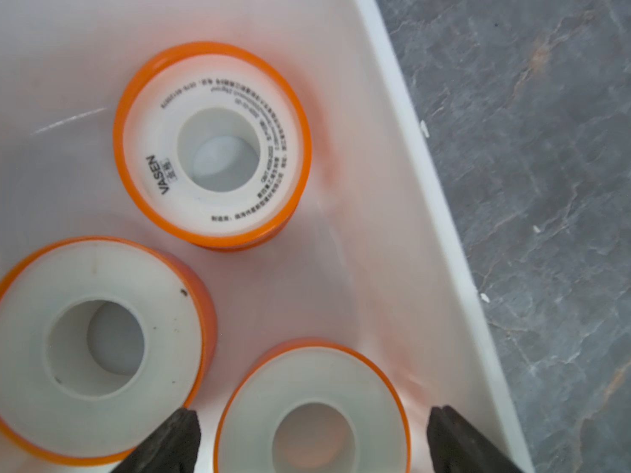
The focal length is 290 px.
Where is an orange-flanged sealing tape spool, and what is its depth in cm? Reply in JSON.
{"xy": [211, 128], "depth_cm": 11.5}
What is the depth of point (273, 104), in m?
0.11
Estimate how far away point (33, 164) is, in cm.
11.6
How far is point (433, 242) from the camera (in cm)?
8.0
